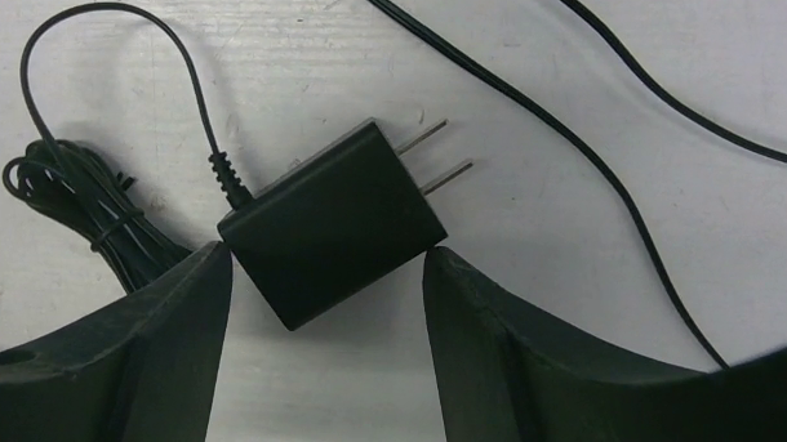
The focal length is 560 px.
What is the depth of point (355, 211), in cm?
14.1
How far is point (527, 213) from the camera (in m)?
0.16
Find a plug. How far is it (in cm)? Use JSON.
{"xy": [339, 222], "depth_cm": 14.1}
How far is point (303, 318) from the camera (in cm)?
14.6
